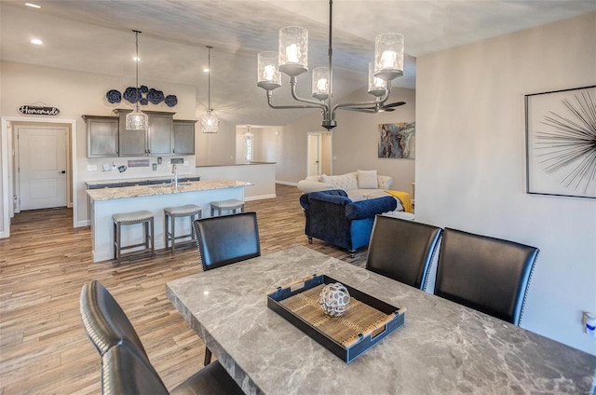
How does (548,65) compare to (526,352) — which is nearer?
(526,352)

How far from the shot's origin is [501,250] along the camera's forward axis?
160 centimetres

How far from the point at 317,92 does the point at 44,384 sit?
8.41 feet

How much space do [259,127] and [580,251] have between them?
11.6 m

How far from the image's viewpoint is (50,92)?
5.57 meters

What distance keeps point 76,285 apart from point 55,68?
13.9 feet

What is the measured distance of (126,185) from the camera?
19.6 feet

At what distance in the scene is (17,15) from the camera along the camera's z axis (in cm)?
394

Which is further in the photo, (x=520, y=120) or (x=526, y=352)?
(x=520, y=120)

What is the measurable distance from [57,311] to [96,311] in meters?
2.64

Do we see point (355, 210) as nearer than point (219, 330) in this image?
No

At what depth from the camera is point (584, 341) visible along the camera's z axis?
83.7 inches

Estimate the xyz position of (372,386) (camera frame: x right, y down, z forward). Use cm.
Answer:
(22, 56, 95)

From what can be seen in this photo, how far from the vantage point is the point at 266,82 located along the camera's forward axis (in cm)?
186

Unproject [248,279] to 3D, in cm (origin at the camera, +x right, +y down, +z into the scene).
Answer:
(-27, 45, 176)

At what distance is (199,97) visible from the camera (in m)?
8.12

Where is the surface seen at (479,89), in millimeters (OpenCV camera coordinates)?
(1404, -834, 2492)

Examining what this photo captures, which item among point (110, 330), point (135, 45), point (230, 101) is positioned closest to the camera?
point (110, 330)

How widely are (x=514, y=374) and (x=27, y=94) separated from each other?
7162 mm

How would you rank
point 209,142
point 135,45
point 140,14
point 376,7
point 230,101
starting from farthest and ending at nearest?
point 209,142
point 230,101
point 135,45
point 140,14
point 376,7

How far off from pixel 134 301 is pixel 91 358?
0.85m

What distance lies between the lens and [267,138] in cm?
1369

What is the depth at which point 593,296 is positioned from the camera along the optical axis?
2066mm
